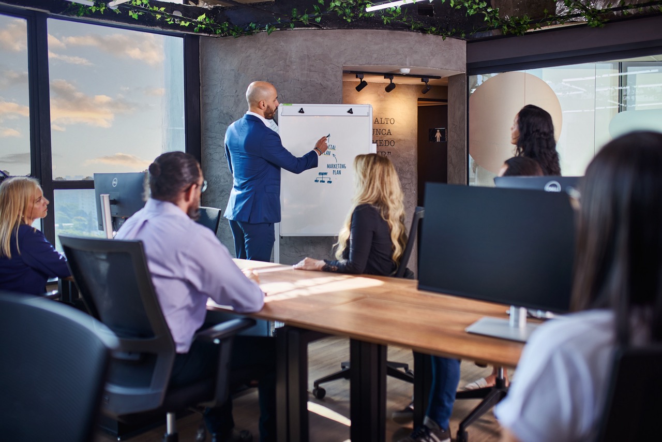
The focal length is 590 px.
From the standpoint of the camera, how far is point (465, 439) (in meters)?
2.74

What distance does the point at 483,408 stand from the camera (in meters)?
2.87

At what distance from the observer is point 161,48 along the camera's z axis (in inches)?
215

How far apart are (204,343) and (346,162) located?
3150 mm

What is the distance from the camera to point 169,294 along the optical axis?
6.79 ft

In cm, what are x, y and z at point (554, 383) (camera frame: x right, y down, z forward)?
(34, 25, 90)

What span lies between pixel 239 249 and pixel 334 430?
6.32ft

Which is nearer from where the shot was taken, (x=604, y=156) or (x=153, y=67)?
(x=604, y=156)

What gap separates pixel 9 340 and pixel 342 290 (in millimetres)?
1706

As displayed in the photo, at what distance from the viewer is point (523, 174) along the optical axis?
2.67m

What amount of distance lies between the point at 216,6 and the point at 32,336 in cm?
500

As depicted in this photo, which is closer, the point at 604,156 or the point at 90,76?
the point at 604,156

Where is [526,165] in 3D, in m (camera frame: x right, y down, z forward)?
(0.90, -0.25, 2.70)

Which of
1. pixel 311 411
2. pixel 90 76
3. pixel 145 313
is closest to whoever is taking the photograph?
pixel 145 313

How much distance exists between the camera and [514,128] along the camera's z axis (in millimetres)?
3406

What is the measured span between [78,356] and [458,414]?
259cm

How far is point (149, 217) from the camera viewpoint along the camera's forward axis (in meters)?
2.13

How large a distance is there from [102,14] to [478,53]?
3.47 meters

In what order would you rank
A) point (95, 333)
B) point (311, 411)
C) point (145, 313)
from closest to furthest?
1. point (95, 333)
2. point (145, 313)
3. point (311, 411)

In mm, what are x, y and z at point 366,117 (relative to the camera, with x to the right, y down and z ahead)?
(313, -916, 5176)

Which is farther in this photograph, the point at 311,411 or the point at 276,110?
the point at 276,110

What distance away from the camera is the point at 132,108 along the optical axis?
5.25 meters

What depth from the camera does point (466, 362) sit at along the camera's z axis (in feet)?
13.1
